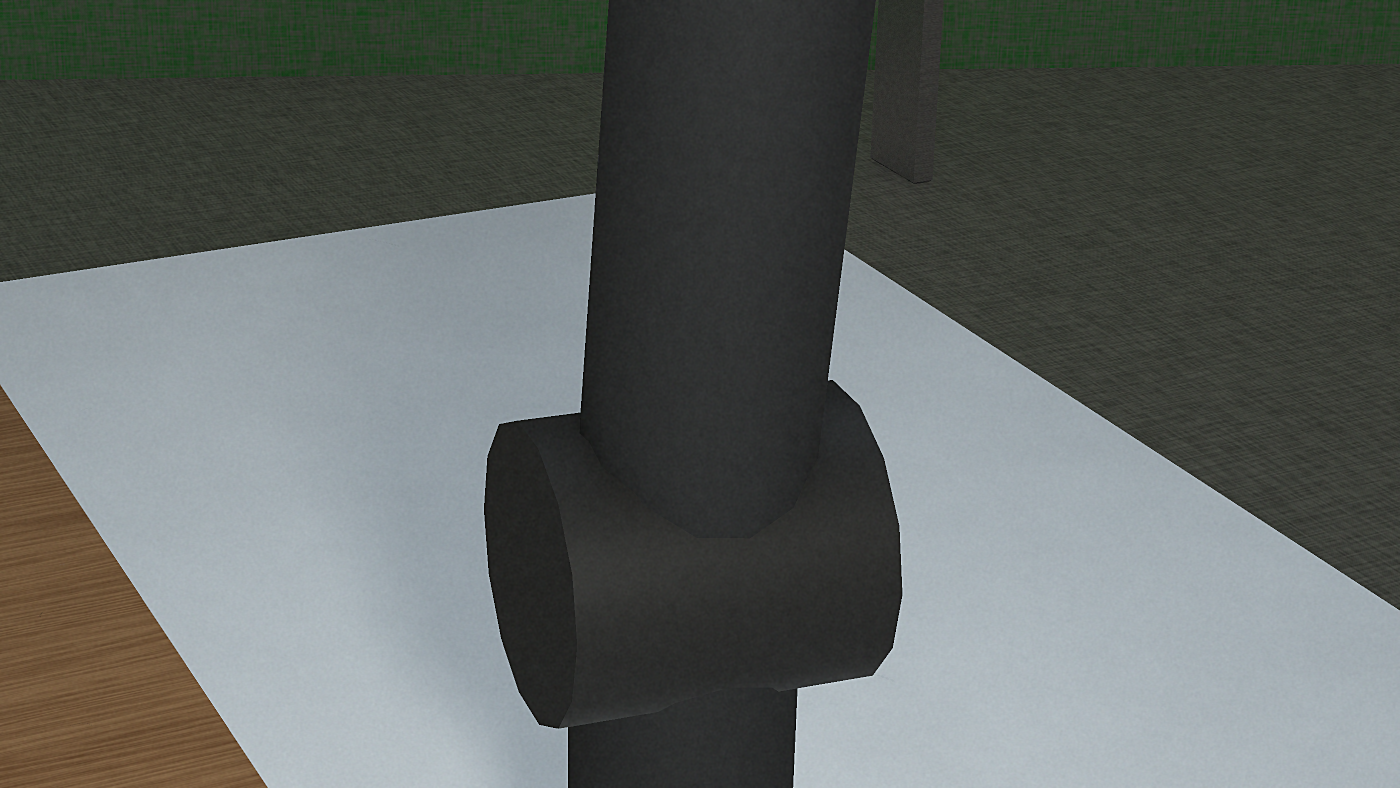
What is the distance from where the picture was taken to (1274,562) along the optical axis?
2.801ft

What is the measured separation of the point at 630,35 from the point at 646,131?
1.8cm

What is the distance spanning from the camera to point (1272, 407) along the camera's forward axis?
10.578 ft

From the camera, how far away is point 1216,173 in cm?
399.3

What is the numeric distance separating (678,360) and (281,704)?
0.907 feet

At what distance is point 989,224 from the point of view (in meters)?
3.77

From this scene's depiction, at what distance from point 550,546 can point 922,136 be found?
3.38m

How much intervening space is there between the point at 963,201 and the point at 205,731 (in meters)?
3.17

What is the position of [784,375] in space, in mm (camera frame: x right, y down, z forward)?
(16, -4, 531)

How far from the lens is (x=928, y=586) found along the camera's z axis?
833 mm

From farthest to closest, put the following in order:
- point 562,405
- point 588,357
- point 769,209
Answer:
point 562,405, point 588,357, point 769,209

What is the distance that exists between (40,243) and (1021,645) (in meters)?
2.99

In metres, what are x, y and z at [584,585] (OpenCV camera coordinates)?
(-0.023, 0.038, 0.537)

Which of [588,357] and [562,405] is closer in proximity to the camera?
[588,357]

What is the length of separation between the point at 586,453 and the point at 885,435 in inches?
15.50

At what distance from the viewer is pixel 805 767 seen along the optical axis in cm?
73.6

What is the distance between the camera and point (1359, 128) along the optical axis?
420.3cm

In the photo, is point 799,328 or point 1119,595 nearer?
point 799,328

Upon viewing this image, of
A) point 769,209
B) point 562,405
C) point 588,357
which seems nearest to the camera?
point 769,209

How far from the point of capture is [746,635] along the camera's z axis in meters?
0.55

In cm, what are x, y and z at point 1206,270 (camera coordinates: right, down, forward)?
(67.2, -16.4, 363.1)

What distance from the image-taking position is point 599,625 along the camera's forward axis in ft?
1.77

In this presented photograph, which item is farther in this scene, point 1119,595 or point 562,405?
point 562,405
